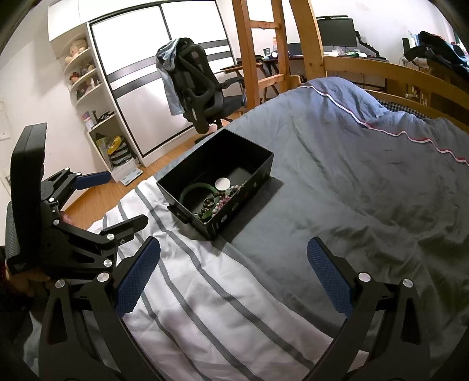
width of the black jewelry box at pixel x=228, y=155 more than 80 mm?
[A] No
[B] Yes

B

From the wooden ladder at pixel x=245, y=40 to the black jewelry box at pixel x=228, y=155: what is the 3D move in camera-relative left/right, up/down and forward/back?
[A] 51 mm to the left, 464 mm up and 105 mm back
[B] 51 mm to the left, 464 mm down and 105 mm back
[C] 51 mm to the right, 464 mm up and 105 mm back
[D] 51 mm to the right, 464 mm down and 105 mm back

B

